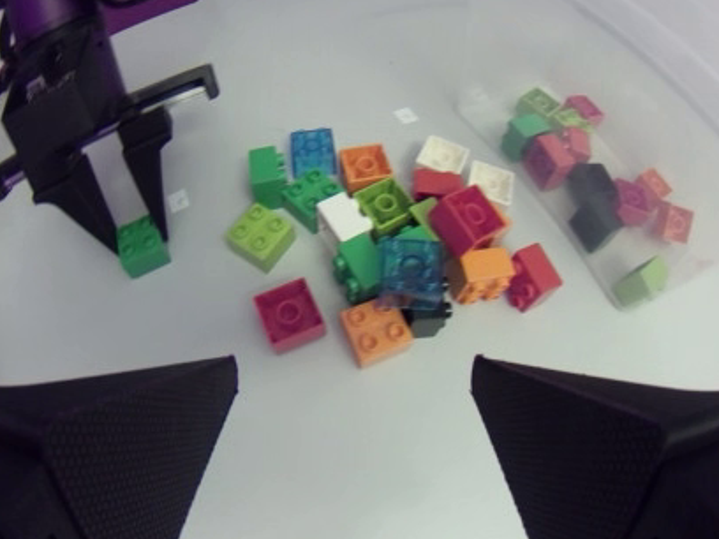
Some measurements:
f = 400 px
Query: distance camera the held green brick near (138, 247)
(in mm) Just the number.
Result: 234
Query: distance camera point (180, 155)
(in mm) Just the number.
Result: 297
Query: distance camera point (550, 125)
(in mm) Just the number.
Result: 236
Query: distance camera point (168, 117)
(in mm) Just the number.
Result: 199
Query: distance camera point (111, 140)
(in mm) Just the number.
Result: 307
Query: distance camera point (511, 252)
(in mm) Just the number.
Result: 267
